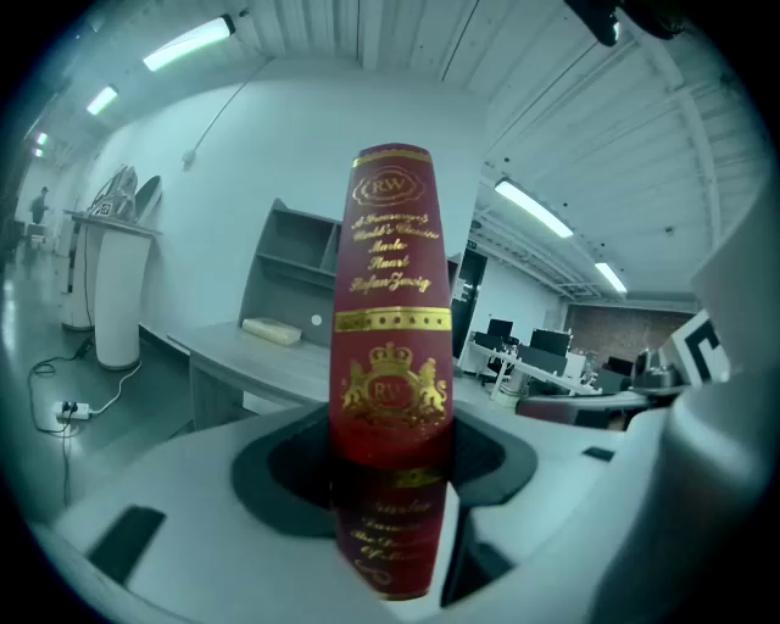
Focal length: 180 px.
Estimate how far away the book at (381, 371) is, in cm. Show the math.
Physical span ≈ 5.1 cm
Edge pixels: (330, 371), (451, 371)
Apparent span = 451 - 330 = 121 px
Depth = focal length · physical span / apparent span = 180 · 5.1 / 121 = 7.6 cm
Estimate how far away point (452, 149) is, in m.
0.866
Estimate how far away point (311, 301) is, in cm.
83.6
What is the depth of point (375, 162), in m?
0.094
